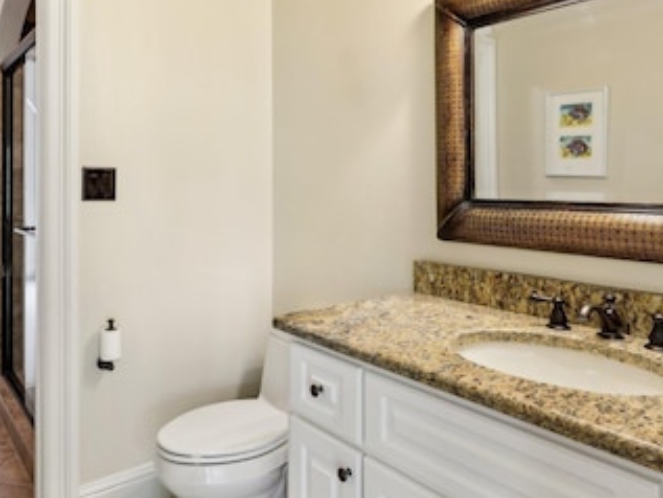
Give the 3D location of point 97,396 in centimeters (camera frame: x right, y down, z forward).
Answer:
(-88, 54, 209)

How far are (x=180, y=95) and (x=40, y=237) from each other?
766mm

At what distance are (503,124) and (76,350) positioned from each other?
163 centimetres

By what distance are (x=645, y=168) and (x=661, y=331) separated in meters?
0.37

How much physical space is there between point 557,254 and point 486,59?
0.59 metres

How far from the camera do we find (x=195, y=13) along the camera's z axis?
2183 mm

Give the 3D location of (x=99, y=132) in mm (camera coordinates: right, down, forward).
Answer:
(-863, -434, 1974)

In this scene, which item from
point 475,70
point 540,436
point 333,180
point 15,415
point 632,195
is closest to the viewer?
point 540,436

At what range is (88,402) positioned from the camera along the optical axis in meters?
2.07

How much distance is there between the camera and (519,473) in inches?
39.5

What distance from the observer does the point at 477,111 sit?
5.57ft

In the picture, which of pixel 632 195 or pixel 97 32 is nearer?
pixel 632 195

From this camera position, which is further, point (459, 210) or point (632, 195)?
point (459, 210)

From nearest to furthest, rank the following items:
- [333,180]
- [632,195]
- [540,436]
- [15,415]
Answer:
[540,436] < [632,195] < [333,180] < [15,415]

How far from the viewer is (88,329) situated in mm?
2034

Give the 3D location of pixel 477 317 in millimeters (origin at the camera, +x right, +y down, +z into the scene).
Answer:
(385, 172, 1590)

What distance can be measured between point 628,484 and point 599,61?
1011mm

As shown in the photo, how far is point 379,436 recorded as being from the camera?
4.09 feet

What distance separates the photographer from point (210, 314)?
238 cm

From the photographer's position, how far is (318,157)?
2256mm

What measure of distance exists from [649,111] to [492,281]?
59 cm

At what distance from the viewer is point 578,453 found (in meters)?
0.93

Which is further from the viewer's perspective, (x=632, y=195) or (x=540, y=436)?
(x=632, y=195)
